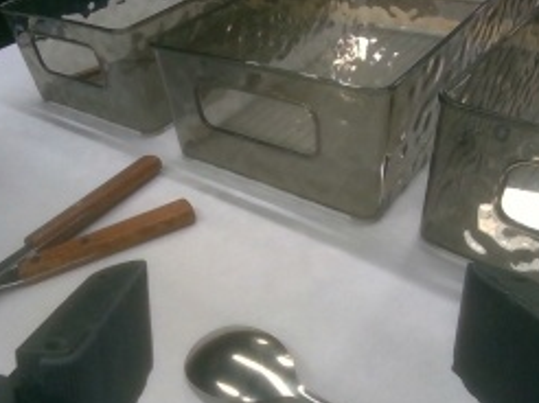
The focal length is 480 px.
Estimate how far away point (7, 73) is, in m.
0.47
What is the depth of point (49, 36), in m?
0.35
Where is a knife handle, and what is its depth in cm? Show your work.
Location: (171, 217)
Edge pixels: (18, 274), (190, 210)
Span in the image = √((190 − 18)² + (274 − 210)²) = 184 px
Real span ≈ 9.7 cm
Distance = focal length × real span / span in the image = 480 × 9.7 / 184 = 25.3 cm
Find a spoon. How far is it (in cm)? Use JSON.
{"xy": [239, 362], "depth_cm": 20.5}
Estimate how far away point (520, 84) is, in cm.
27.4
